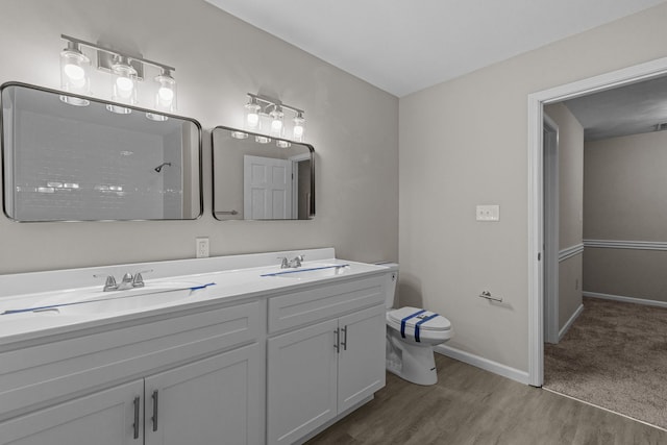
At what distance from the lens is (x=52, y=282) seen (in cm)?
131

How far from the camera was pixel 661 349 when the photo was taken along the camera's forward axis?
2.78m

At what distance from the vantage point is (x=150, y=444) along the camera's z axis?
1.10 metres

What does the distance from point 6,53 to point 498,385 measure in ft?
10.6

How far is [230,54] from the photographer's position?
6.13 feet

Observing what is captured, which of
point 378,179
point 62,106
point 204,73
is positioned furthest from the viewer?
point 378,179

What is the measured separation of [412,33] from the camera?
6.77ft

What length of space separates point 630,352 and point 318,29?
142 inches

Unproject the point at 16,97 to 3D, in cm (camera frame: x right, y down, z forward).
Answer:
(-126, -50, 125)

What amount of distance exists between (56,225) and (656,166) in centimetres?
611

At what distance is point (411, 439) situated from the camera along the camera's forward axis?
5.54 feet

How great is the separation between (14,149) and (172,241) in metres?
0.70

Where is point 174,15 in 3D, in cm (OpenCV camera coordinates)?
(-83, -109, 166)

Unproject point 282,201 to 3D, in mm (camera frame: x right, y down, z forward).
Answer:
(-338, -140, 2113)

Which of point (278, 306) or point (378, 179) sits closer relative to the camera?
point (278, 306)

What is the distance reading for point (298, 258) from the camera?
6.73 feet

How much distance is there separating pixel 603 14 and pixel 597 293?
4156 millimetres

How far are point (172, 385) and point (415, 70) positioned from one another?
2.61m

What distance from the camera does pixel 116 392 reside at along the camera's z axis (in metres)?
1.03

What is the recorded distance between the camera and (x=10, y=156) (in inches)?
48.9

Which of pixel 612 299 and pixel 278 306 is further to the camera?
pixel 612 299

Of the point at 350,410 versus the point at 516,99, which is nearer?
the point at 350,410

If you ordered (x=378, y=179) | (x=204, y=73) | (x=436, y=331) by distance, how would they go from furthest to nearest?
(x=378, y=179), (x=436, y=331), (x=204, y=73)
